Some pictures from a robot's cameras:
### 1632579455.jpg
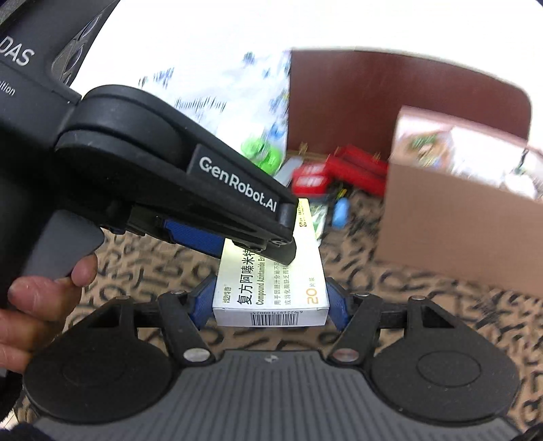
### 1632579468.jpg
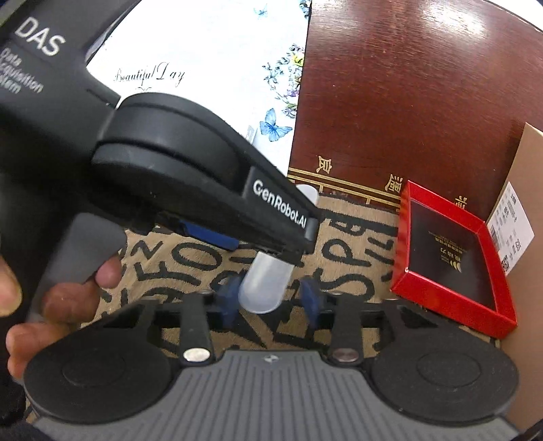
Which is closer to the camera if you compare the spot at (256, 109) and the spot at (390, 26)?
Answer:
The spot at (390, 26)
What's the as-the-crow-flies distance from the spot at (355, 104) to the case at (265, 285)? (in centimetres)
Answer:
About 17.6 centimeters
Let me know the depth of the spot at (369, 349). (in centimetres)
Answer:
About 12.1 centimeters
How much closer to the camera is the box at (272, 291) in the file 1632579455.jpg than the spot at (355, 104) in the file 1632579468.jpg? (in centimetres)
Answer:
8.7 centimeters
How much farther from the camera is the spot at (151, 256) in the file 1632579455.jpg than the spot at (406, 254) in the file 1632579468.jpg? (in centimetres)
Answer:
14.9 centimeters
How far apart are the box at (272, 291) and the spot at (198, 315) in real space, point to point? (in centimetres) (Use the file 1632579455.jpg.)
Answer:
About 3.7 centimeters
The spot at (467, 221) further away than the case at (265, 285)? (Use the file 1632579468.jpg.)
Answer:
Yes
